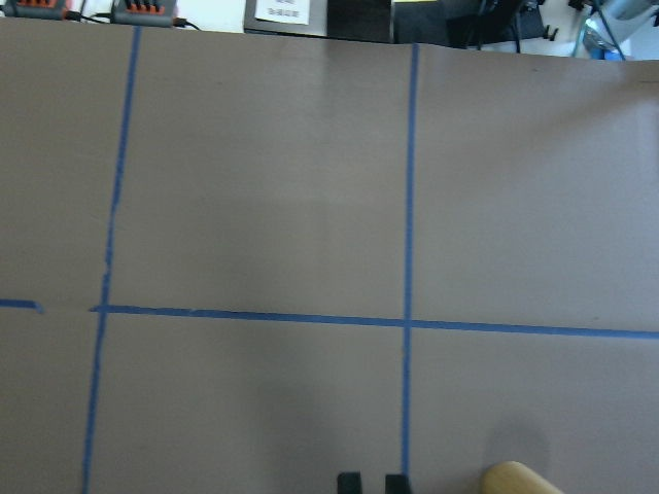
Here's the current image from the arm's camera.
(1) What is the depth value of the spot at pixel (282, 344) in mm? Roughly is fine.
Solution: 623 millimetres
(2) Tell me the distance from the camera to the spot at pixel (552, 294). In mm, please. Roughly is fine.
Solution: 651 millimetres
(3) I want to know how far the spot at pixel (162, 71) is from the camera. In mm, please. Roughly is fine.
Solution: 667 millimetres
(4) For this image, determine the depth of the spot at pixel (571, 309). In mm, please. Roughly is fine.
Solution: 649 millimetres
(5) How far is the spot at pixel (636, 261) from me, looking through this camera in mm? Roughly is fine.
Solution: 663 millimetres
